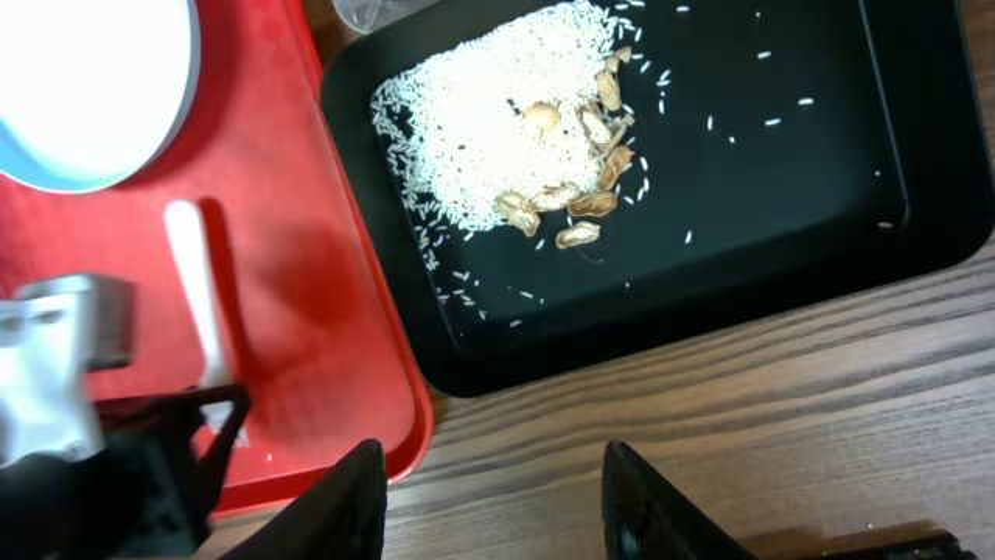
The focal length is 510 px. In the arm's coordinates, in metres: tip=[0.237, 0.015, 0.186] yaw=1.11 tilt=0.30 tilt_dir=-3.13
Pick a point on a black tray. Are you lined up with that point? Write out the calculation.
Black tray: at (785, 196)
Spot straight below the gripper: (541, 284)
Offset right in the image ≈ 0.124 m
Offset up in the image ≈ 0.051 m
Image right, in the arm's axes = (cos(yaw), sin(yaw)) = (cos(1.11), sin(1.11)) = (0.445, 0.896)
Image up, in the arm's axes = (-sin(yaw), cos(yaw)) = (-0.896, 0.445)
Move = offset right × image right + offset up × image up = 0.124 × (0.445, 0.896) + 0.051 × (-0.896, 0.445) = (0.009, 0.134) m
Target = tip + move = (0.237, 0.015) + (0.009, 0.134) = (0.246, 0.149) m
Distance to move = √(0.009² + 0.134²) = 0.134 m
Lined up (within 0.02 m)? 0.134 ≥ 0.02, so no
